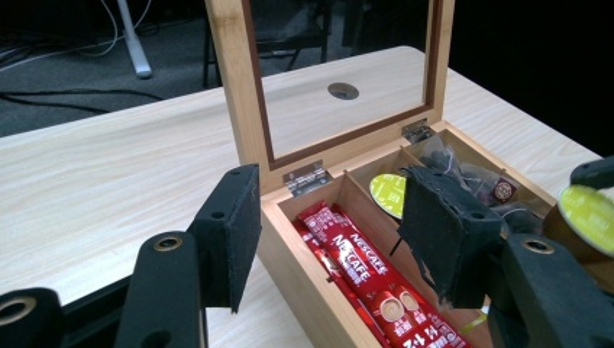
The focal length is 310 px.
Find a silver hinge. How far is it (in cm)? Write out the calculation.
Location: (310, 177)
Edges: (287, 187), (325, 171)
Size in the image = √((325 - 287)² + (187 - 171)²) = 41 px
Real size ≈ 3.5 cm
Depth = focal length · real size / size in the image = 310 · 3.5 / 41 = 26.5 cm
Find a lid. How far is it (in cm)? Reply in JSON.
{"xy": [319, 112], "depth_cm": 25.2}
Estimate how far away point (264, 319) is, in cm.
24.6
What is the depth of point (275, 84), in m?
0.225
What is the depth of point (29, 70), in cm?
148.8
